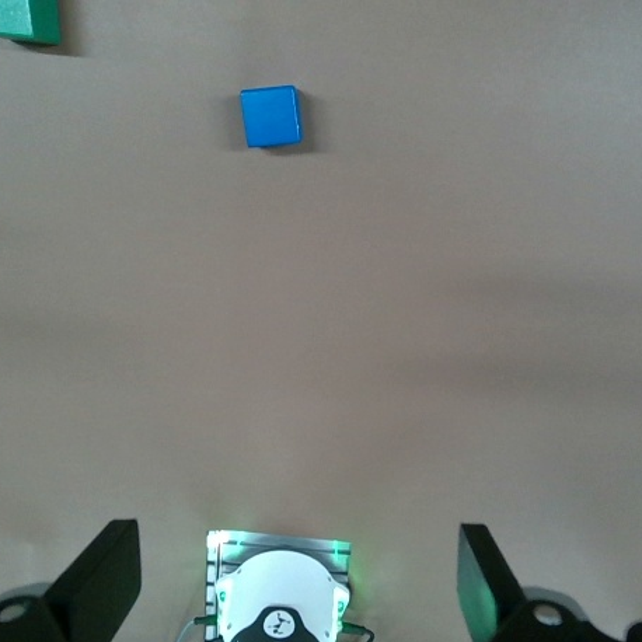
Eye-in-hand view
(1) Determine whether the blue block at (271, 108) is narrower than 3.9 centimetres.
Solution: No
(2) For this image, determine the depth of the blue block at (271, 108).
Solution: 49.0 centimetres
